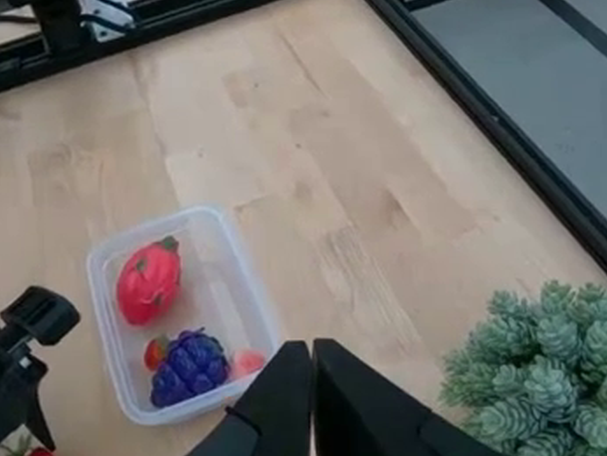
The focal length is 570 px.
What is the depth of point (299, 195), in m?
0.54
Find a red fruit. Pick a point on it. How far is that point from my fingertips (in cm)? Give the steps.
Where the fingertips would meet: pixel (306, 363), depth ≈ 10.9 cm
Red fruit: pixel (146, 283), depth ≈ 45.4 cm
Forward = object depth - fingertip depth = 45.4 - 10.9 = 34.5 cm
Right of the fingertips ≈ -9.4 cm
Down from the fingertips ≈ -0.5 cm
Distance = √(forward² + right² + down²) = √(34.5² + (-9.4)² + (-0.5)²) = 35.8 cm
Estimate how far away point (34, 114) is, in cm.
66.8
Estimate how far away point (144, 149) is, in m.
0.61
